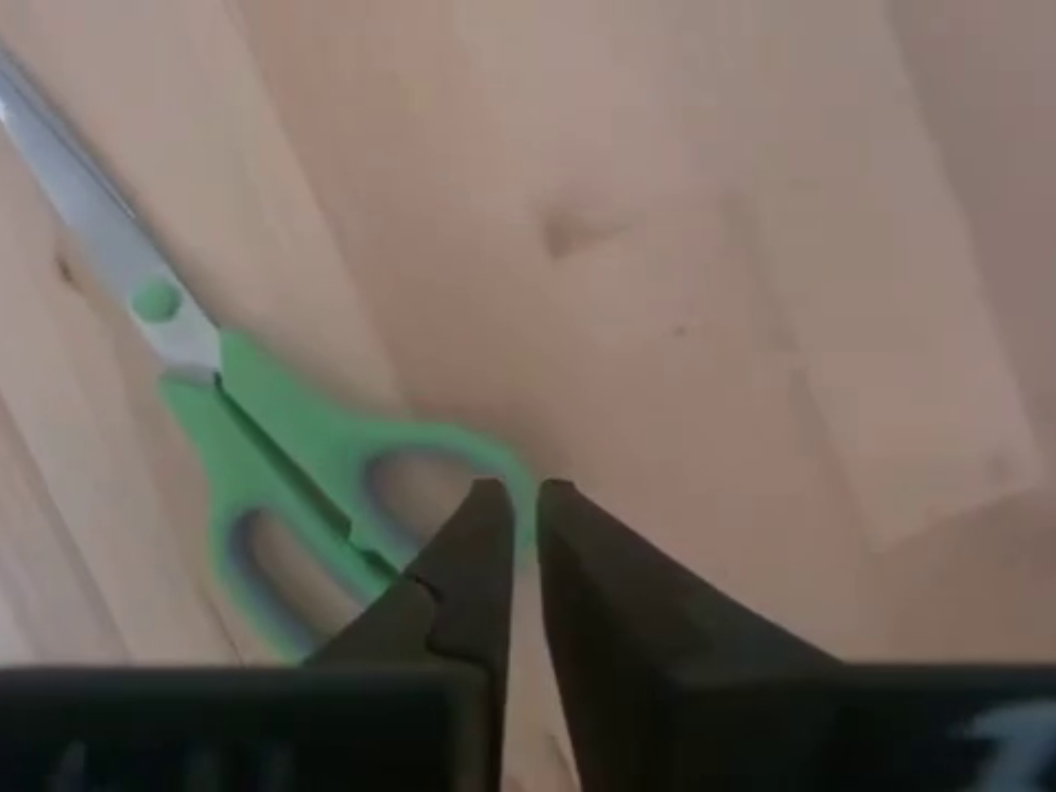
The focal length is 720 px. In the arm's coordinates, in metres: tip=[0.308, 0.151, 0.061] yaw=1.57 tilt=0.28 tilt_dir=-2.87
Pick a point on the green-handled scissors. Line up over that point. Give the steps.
Green-handled scissors: at (291, 452)
Going straight down, the gripper lands at: (532, 439)
Gap right in the picture ≈ -0.058 m
Gap up in the picture ≈ -0.002 m
Picture right, in the arm's axes = (cos(yaw), sin(yaw)) = (cos(1.57), sin(1.57)) = (0.001, 1.000)
Picture up, in the arm's axes = (-sin(yaw), cos(yaw)) = (-1.000, 0.001)
Move = gap right × picture right + gap up × picture up = -0.058 × (0.001, 1.000) + (-0.002) × (-1.000, 0.001) = (0.002, -0.058) m
New position = tip + move = (0.308, 0.151) + (0.002, -0.058) = (0.310, 0.093) m
Distance to move = √(0.002² + (-0.058)²) = 0.058 m
Already lined up (within 0.02 m)? 0.058 ≥ 0.02, so no
